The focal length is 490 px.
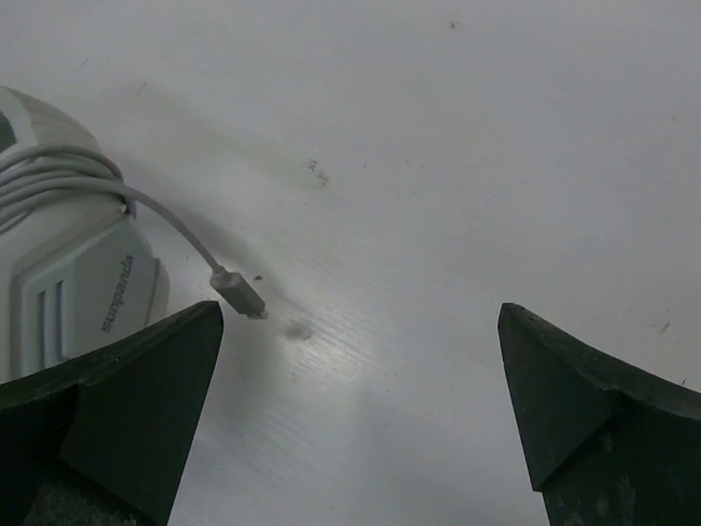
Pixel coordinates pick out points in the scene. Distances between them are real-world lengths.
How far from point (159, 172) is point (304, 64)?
0.145 meters

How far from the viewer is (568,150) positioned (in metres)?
0.346

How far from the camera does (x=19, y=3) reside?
1.507 ft

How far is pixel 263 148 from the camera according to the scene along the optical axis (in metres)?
0.381

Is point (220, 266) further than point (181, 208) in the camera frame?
No

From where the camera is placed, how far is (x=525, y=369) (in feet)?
0.403

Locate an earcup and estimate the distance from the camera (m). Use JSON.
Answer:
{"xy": [54, 281], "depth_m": 0.202}

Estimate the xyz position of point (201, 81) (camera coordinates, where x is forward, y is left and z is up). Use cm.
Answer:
(40.7, 12.3, 15.0)

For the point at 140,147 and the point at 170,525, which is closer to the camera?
the point at 170,525

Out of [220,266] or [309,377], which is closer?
[309,377]

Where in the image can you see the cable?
[29,181]

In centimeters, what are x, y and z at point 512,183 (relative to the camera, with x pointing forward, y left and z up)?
(34.5, -11.6, 5.7)

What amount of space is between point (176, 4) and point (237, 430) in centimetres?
36.6

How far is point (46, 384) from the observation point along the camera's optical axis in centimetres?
8.7

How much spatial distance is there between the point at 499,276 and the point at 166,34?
0.348m

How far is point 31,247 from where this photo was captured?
0.656 ft

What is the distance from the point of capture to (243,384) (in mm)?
332

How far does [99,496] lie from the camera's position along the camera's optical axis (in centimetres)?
9.0

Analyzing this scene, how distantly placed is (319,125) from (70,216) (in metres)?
0.210

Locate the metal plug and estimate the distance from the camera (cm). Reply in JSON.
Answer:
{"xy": [237, 291], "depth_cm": 31.4}
